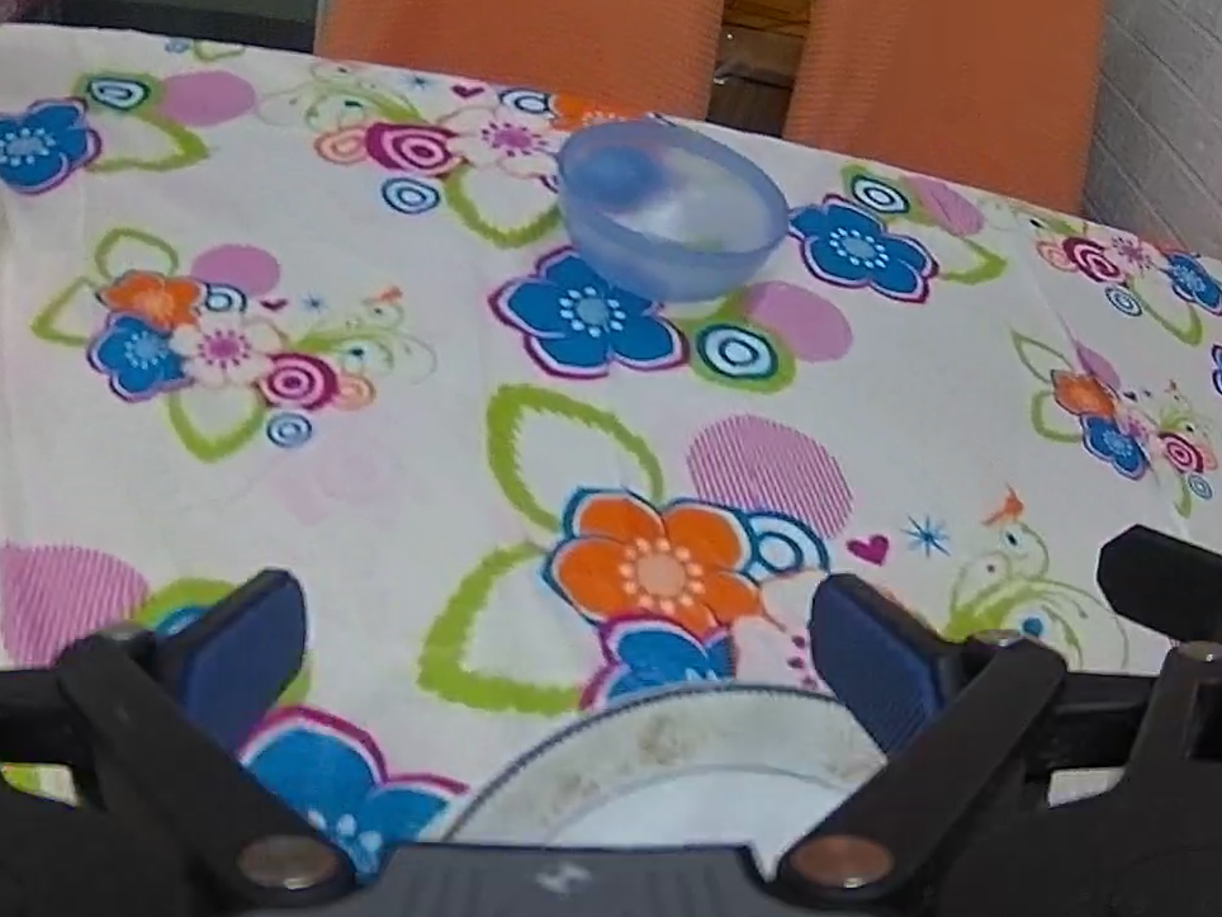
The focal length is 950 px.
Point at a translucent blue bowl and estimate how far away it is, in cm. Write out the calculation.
Position in the image: (657, 185)
Opposite edges: (559, 173), (771, 251)
Span in pixels = sqrt((771 - 559)^2 + (251 - 173)^2) = 226 px
Physical span ≈ 9.2 cm
Depth = focal length * physical span / span in pixels = 950 * 9.2 / 226 = 38.7 cm
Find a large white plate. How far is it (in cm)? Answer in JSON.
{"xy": [700, 764], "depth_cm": 21.8}
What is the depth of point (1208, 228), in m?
0.900
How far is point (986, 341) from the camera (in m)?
0.431
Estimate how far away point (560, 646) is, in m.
0.266
